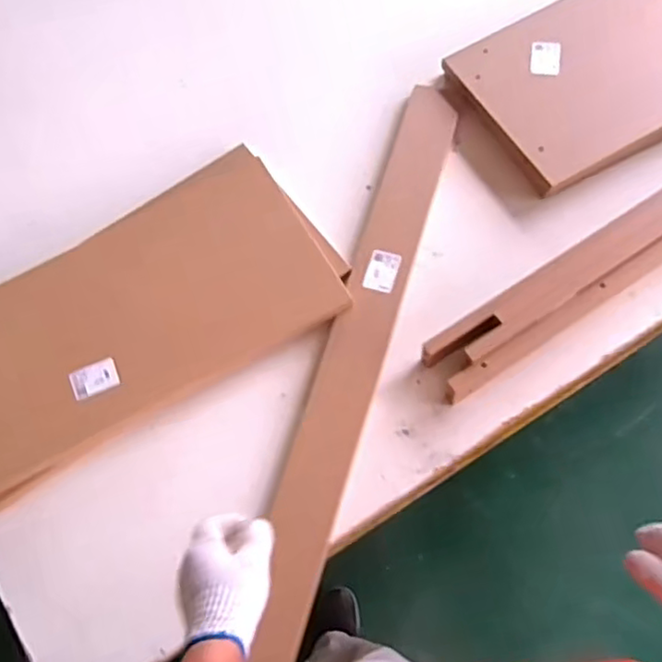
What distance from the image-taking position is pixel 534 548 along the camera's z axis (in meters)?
1.41

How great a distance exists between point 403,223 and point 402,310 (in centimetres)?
15.0

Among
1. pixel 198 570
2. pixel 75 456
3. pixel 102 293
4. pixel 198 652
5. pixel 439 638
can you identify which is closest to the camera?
pixel 198 652

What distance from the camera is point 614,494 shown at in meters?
1.52

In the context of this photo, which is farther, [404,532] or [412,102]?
[404,532]

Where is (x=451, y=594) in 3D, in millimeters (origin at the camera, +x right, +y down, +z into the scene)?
(264, 579, 1391)

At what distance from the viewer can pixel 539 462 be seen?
58.13 inches

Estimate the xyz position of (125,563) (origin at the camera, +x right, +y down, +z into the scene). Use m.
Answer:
(-0.263, 0.298, 0.818)

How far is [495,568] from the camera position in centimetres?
138.2

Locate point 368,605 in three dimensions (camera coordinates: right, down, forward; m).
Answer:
(0.083, 0.606, 1.396)

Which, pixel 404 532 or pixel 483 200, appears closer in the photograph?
pixel 483 200

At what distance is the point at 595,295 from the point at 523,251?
125mm

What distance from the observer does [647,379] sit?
1.57 m

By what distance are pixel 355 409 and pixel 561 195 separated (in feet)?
1.46

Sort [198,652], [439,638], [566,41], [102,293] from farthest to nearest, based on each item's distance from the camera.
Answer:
[439,638] → [566,41] → [102,293] → [198,652]

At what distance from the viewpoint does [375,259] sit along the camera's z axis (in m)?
0.95

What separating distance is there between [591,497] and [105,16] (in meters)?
1.41

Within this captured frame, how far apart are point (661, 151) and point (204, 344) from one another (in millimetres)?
744

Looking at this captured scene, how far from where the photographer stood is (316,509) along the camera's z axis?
2.675 ft

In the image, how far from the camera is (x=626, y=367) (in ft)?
5.16

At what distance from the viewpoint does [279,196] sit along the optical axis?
102.4 centimetres

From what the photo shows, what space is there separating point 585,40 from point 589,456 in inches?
35.02

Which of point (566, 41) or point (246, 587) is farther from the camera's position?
point (566, 41)
